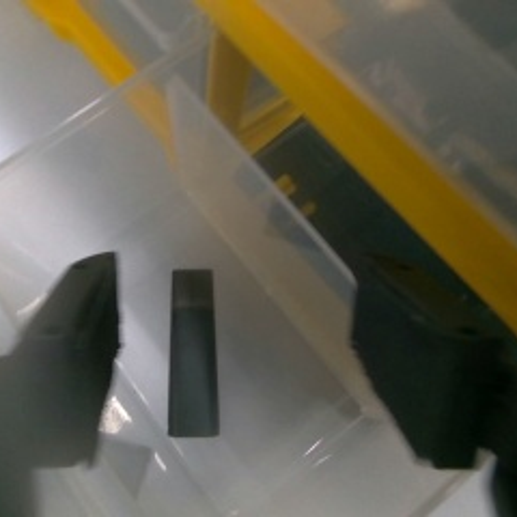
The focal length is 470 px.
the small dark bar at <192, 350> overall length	6.0 centimeters
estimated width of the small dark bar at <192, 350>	1.7 centimeters
